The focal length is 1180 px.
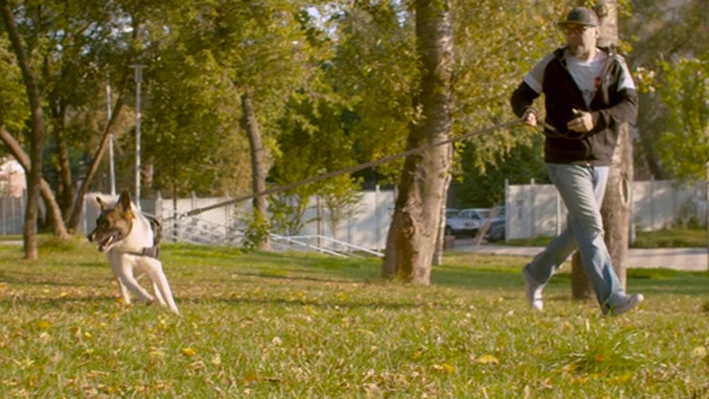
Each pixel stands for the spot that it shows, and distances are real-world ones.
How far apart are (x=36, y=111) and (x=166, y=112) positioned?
6678 mm

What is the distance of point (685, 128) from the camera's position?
3771 centimetres

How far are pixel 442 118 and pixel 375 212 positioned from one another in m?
35.3

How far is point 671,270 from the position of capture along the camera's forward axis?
101 ft

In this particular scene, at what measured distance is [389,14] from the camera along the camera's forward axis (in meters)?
16.6

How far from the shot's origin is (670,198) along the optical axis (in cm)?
5676

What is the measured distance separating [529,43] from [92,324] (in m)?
12.1

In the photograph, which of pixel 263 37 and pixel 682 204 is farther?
pixel 682 204

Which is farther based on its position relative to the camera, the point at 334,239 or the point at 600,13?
the point at 334,239

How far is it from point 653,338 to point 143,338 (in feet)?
9.80

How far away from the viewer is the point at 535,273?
912 cm

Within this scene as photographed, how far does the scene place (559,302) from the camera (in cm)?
1268

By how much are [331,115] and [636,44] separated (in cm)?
1467

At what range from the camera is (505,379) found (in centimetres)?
540

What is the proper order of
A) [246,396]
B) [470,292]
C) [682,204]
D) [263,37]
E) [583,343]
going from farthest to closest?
[682,204]
[263,37]
[470,292]
[583,343]
[246,396]

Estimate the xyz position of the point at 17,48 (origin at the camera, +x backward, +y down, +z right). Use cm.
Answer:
(-2118, -271, -605)

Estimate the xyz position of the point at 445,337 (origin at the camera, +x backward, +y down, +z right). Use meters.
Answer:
(-6.77, 0.79, 0.52)

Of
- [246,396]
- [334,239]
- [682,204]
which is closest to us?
[246,396]

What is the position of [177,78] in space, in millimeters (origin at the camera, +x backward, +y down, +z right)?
(-24154, -2474, -3617)

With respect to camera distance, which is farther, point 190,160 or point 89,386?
point 190,160

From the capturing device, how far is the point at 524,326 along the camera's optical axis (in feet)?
24.7

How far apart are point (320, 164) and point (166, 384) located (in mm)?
42659

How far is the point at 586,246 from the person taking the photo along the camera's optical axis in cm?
814
